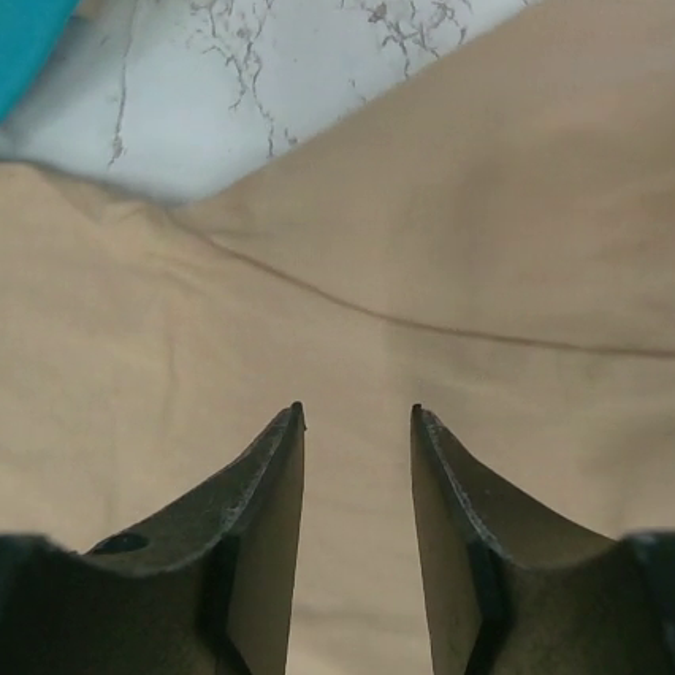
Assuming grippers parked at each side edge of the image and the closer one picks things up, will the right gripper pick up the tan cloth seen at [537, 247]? Yes.
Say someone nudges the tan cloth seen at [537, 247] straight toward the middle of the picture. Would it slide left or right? Left.
